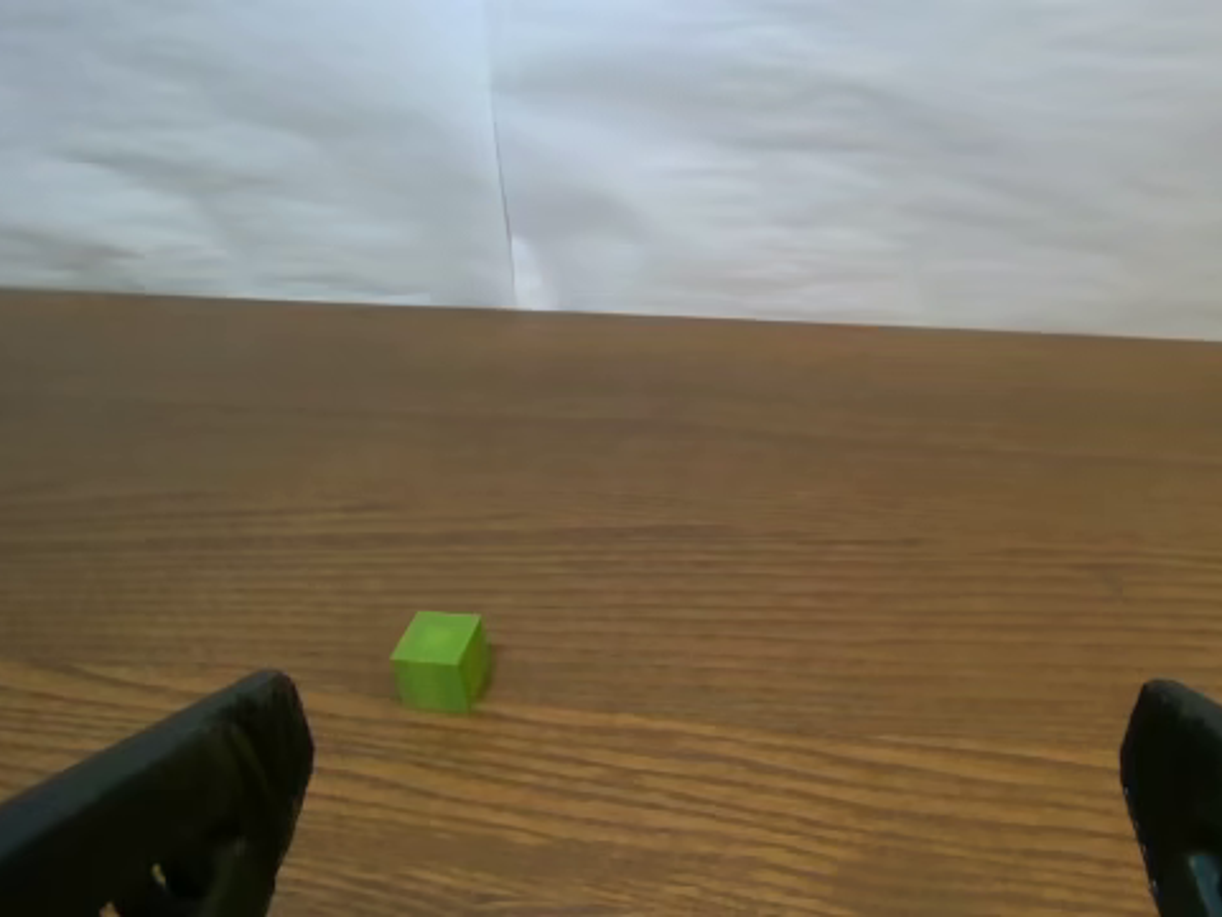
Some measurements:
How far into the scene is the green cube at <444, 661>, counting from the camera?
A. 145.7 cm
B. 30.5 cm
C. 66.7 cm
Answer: B
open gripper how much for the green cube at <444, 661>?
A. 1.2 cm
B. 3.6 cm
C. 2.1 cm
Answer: B
